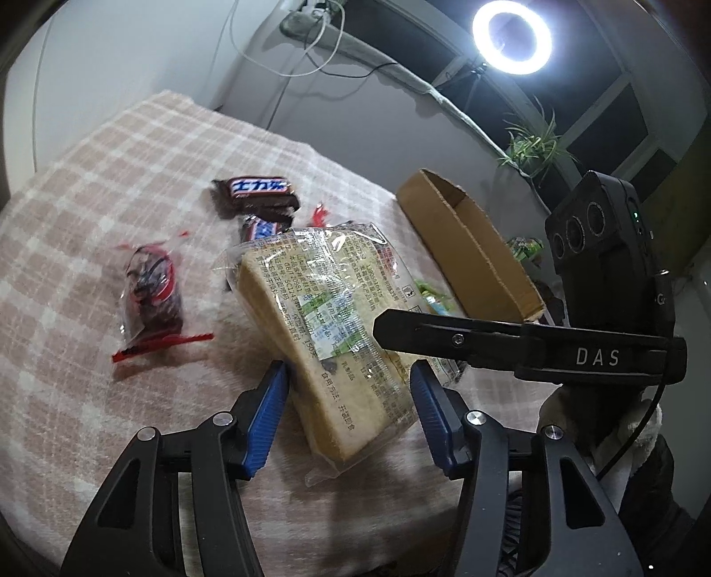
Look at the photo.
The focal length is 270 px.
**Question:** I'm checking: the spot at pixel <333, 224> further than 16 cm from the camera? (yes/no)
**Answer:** yes

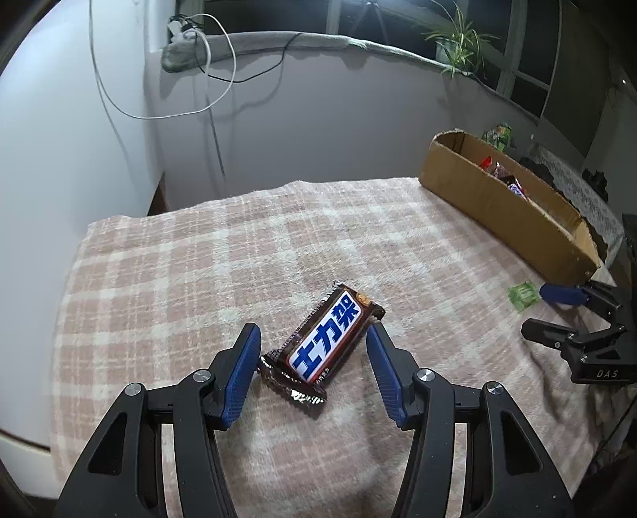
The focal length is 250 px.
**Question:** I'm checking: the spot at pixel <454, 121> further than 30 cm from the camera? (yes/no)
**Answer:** yes

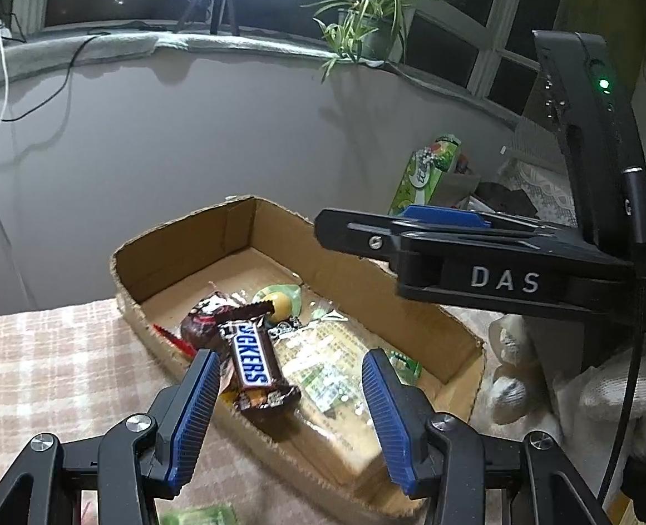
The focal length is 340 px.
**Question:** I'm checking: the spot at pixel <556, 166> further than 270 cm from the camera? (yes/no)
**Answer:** no

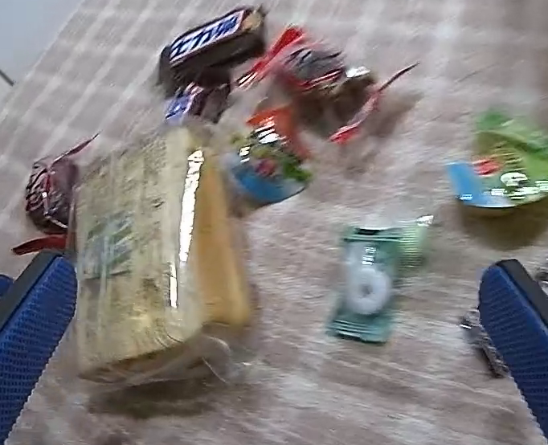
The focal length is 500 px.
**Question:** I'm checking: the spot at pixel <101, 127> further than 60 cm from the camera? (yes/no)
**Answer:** no

